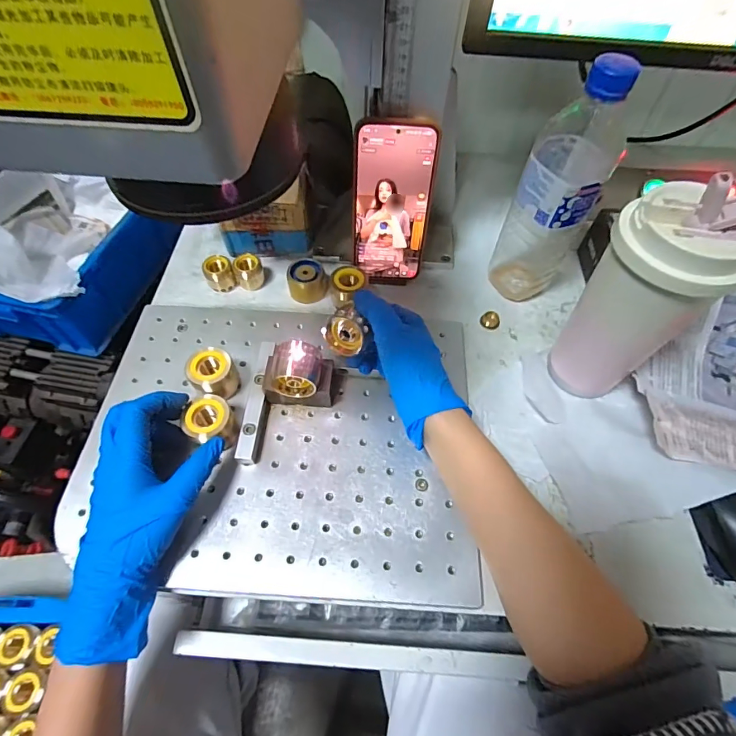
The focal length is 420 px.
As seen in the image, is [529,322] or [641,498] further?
[529,322]

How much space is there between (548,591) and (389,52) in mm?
417

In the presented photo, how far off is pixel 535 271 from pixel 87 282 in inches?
24.73

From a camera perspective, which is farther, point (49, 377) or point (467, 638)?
point (49, 377)

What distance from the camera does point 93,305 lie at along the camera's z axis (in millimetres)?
652

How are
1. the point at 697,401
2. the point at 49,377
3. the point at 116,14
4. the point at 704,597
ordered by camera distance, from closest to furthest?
1. the point at 116,14
2. the point at 704,597
3. the point at 697,401
4. the point at 49,377

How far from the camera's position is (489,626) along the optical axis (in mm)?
359

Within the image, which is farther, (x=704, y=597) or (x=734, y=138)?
(x=734, y=138)

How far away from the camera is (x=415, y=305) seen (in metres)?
0.466

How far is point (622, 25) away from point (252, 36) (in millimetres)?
374

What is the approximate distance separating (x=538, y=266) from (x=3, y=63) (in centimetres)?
48.8

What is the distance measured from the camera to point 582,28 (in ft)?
1.132

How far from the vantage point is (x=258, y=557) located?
32.9cm

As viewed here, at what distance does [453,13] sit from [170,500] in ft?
1.366

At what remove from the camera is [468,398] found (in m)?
0.409

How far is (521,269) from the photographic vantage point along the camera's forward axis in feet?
1.621

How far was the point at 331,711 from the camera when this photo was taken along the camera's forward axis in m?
0.872

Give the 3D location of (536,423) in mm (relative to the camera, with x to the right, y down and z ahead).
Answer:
(157, 52, 394)

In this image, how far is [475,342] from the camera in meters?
0.448

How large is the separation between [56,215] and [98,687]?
83.5cm

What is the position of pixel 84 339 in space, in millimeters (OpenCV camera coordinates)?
(-444, -44, 662)

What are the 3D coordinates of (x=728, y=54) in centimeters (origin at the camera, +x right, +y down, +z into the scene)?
(29.8, -25.9, 35.0)

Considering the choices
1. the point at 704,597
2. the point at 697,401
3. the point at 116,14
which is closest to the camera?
the point at 116,14
